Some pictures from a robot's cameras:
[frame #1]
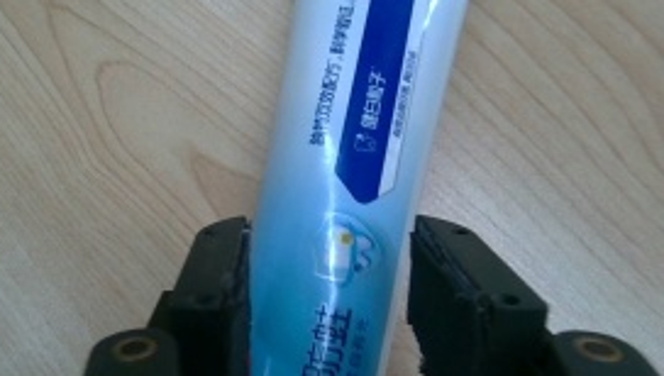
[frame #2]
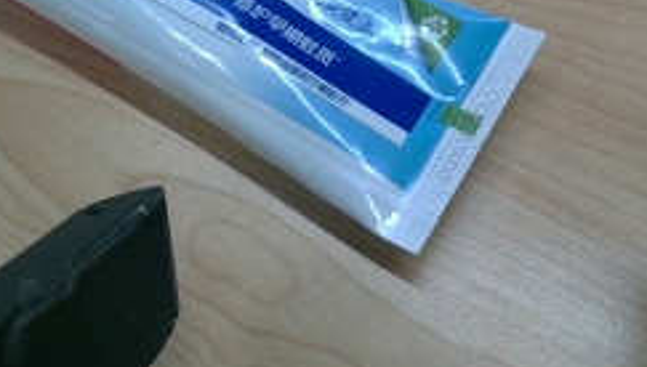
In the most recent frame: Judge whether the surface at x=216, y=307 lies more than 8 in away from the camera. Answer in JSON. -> {"result": false}
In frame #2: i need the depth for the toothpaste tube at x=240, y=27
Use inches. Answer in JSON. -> {"result_in": 4.8}
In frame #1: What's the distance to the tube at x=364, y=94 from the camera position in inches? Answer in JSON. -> {"result_in": 5.1}
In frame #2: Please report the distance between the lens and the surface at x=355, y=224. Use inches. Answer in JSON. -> {"result_in": 4.8}
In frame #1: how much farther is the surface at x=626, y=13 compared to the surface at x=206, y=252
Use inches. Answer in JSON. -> {"result_in": 3.3}
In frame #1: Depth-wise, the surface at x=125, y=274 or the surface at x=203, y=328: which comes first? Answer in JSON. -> {"result": "surface at x=203, y=328"}
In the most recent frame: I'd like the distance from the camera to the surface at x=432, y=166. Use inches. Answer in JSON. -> {"result_in": 4.5}
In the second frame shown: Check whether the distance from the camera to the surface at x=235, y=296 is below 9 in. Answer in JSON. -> {"result": true}
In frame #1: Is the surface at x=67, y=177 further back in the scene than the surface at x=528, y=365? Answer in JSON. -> {"result": true}
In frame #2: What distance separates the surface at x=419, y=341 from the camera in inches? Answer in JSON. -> {"result_in": 4.4}
